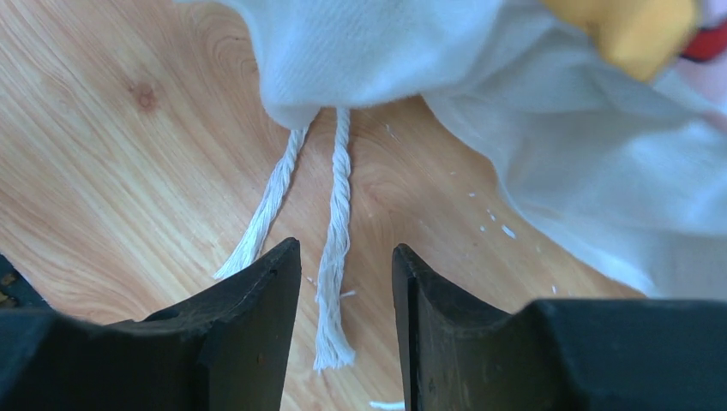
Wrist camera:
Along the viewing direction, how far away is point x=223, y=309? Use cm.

About 8.1 cm.

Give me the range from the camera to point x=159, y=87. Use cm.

About 18.7 cm.

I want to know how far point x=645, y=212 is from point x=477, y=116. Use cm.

About 5.6 cm.

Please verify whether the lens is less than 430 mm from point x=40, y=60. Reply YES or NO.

YES.

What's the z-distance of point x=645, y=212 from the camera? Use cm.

About 8.6 cm.

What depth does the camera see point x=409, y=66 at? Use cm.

About 7.4 cm.

